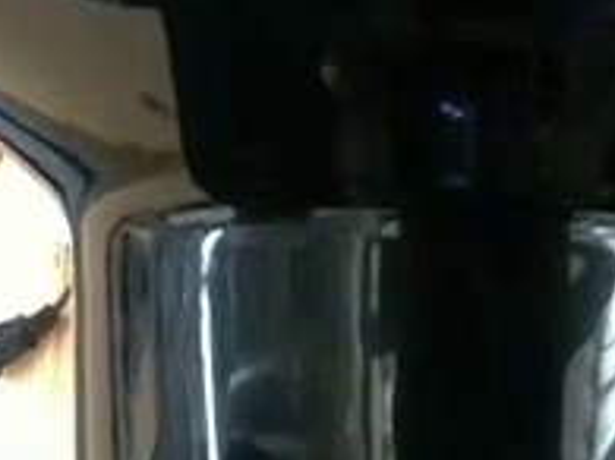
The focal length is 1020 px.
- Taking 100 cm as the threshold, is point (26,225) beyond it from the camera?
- No
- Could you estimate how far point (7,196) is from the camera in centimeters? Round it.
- 49 cm
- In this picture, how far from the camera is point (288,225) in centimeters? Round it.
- 6 cm
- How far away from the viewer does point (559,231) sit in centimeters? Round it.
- 6 cm
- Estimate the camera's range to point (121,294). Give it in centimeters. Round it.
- 7 cm
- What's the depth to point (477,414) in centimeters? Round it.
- 6 cm
